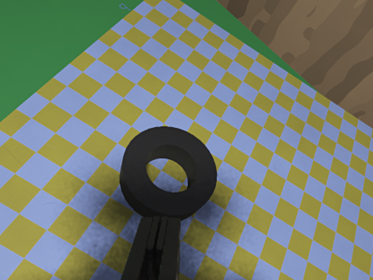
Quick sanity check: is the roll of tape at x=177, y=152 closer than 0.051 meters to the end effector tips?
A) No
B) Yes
A) No
